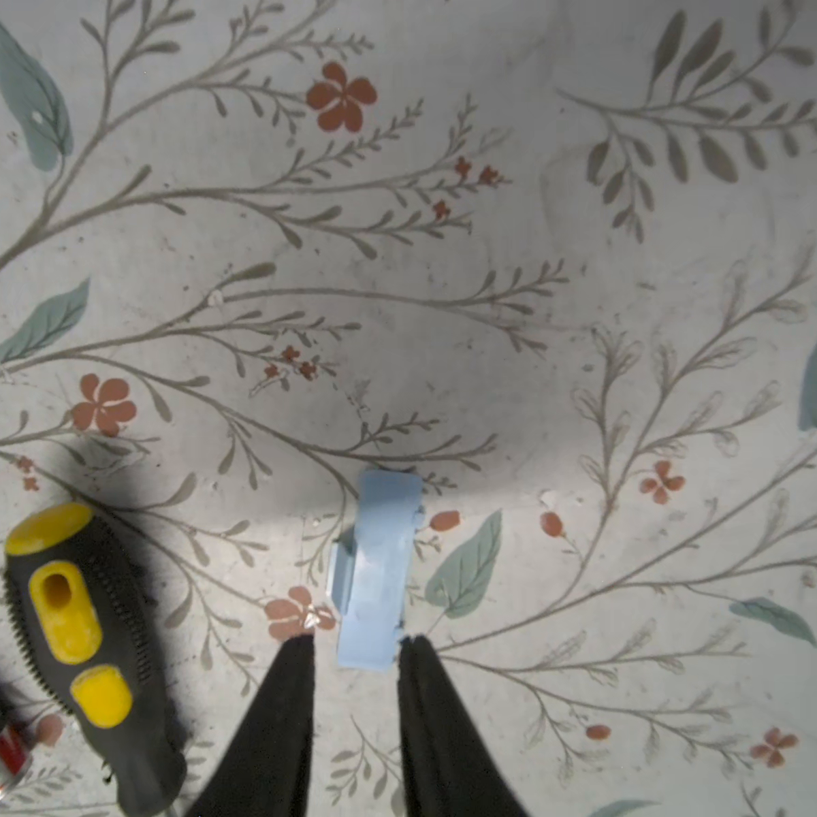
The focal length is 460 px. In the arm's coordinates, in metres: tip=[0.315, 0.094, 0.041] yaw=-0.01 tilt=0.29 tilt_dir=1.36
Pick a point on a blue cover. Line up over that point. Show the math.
Blue cover: pixel (376, 573)
Spot straight below the gripper: (357, 565)
Error right in the picture ≈ 0.005 m
Error up in the picture ≈ -0.002 m
Picture right, in the arm's axes = (cos(yaw), sin(yaw)) = (cos(-0.01), sin(-0.01)) = (1.000, -0.010)
Picture up, in the arm's axes = (-sin(yaw), cos(yaw)) = (0.010, 1.000)
Move = error right · picture right + error up · picture up = 0.005 · (1.000, -0.010) + (-0.002) · (0.010, 1.000) = (0.005, -0.002) m
Goal = tip + move = (0.315, 0.094) + (0.005, -0.002) = (0.320, 0.092) m
Distance to move = √(0.005² + (-0.002)²) = 0.005 m
Lined up to begin with (within 0.02 m)? 0.005 < 0.02, so yes
